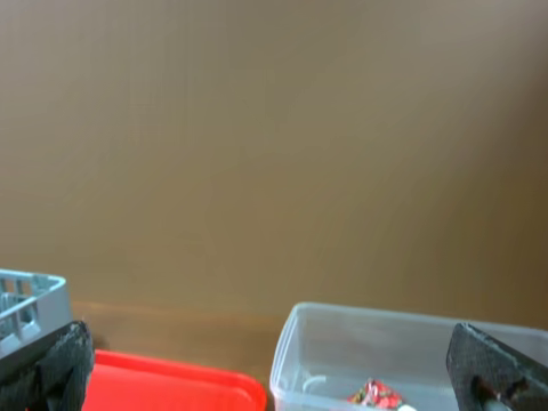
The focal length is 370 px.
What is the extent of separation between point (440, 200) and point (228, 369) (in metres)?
0.42

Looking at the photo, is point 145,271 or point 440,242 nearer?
point 440,242

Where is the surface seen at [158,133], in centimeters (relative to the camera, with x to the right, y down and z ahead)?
(-19.8, -12.4, 63.0)

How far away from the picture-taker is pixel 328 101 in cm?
59.3

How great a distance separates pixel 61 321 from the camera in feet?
1.76

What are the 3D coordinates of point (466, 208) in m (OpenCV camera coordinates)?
(0.312, 0.005, 0.602)

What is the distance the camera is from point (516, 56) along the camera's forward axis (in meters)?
0.55

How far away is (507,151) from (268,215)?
0.39m

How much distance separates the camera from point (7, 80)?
2.102ft

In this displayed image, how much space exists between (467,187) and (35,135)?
746 mm

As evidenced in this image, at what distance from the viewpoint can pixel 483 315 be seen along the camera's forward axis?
633mm

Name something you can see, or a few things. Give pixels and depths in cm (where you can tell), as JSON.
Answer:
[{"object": "red tray", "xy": [170, 384], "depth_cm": 48.1}, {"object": "clear tub", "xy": [411, 343]}]

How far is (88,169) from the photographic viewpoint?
25.84 inches

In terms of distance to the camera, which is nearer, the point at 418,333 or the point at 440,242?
the point at 418,333

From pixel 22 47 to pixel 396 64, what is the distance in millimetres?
628

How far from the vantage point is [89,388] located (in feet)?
1.53

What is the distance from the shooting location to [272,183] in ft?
2.06

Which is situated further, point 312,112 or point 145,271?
point 145,271
